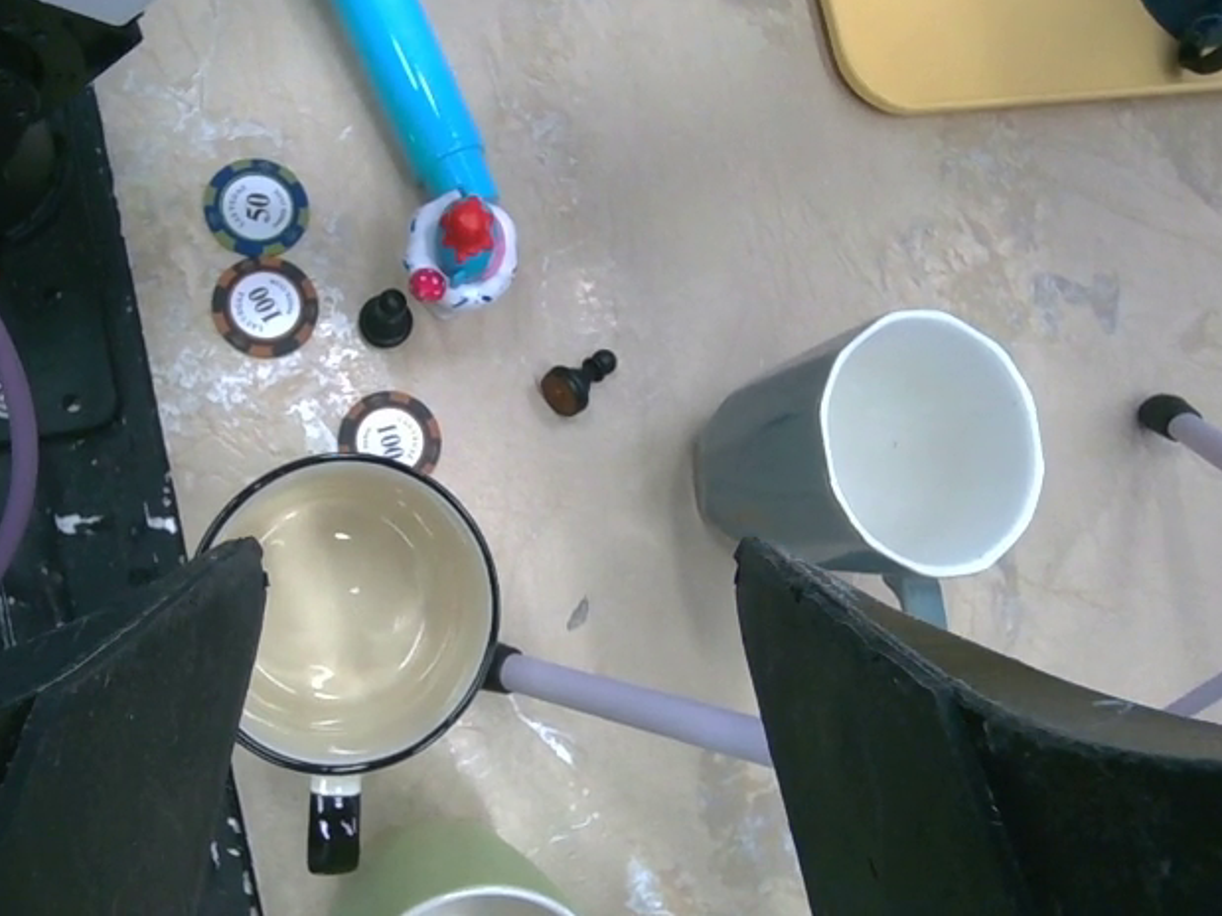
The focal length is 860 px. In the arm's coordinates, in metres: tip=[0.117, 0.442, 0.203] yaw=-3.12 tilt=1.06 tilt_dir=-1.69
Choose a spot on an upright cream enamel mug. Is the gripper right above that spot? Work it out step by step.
Upright cream enamel mug: at (354, 609)
Spot straight below the gripper: (377, 633)
Gap right in the picture ≈ -0.010 m
Gap up in the picture ≈ 0.009 m
Picture right, in the arm's axes = (cos(yaw), sin(yaw)) = (cos(-3.12), sin(-3.12)) = (-1.000, -0.022)
Picture up, in the arm's axes = (-sin(yaw), cos(yaw)) = (0.022, -1.000)
Move = gap right × picture right + gap up × picture up = -0.010 × (-1.000, -0.022) + 0.009 × (0.022, -1.000) = (0.010, -0.009) m
Goal = tip + move = (0.117, 0.442) + (0.010, -0.009) = (0.127, 0.433) m
Distance to move = √(0.010² + (-0.009)²) = 0.013 m
Lined up (within 0.02 m)? 0.013 < 0.02, so yes
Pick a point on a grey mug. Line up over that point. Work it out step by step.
Grey mug: at (885, 445)
Spot straight below the gripper: (377, 633)
Gap right in the picture ≈ 0.178 m
Gap up in the picture ≈ 0.068 m
Picture right, in the arm's axes = (cos(yaw), sin(yaw)) = (cos(-3.12), sin(-3.12)) = (-1.000, -0.022)
Picture up, in the arm's axes = (-sin(yaw), cos(yaw)) = (0.022, -1.000)
Move = gap right × picture right + gap up × picture up = 0.178 × (-1.000, -0.022) + 0.068 × (0.022, -1.000) = (-0.177, -0.072) m
Goal = tip + move = (0.117, 0.442) + (-0.177, -0.072) = (-0.060, 0.370) m
Distance to move = √((-0.177)² + (-0.072)²) = 0.191 m
Already lined up (within 0.02 m)? 0.191 ≥ 0.02, so no
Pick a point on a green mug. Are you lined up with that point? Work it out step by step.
Green mug: at (482, 879)
Spot straight below the gripper: (377, 633)
Gap right in the picture ≈ 0.022 m
Gap up in the picture ≈ -0.067 m
Picture right, in the arm's axes = (cos(yaw), sin(yaw)) = (cos(-3.12), sin(-3.12)) = (-1.000, -0.022)
Picture up, in the arm's axes = (-sin(yaw), cos(yaw)) = (0.022, -1.000)
Move = gap right × picture right + gap up × picture up = 0.022 × (-1.000, -0.022) + (-0.067) × (0.022, -1.000) = (-0.023, 0.067) m
Goal = tip + move = (0.117, 0.442) + (-0.023, 0.067) = (0.094, 0.509) m
Distance to move = √((-0.023)² + 0.067²) = 0.071 m
Lined up (within 0.02 m)? 0.071 ≥ 0.02, so no
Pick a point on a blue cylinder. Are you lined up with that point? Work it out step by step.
Blue cylinder: at (403, 70)
Spot straight below the gripper: (377, 633)
Gap right in the picture ≈ -0.002 m
Gap up in the picture ≈ 0.210 m
Picture right, in the arm's axes = (cos(yaw), sin(yaw)) = (cos(-3.12), sin(-3.12)) = (-1.000, -0.022)
Picture up, in the arm's axes = (-sin(yaw), cos(yaw)) = (0.022, -1.000)
Move = gap right × picture right + gap up × picture up = -0.002 × (-1.000, -0.022) + 0.210 × (0.022, -1.000) = (0.007, -0.210) m
Goal = tip + move = (0.117, 0.442) + (0.007, -0.210) = (0.124, 0.232) m
Distance to move = √(0.007² + (-0.210)²) = 0.210 m
Lined up (within 0.02 m)? 0.210 ≥ 0.02, so no
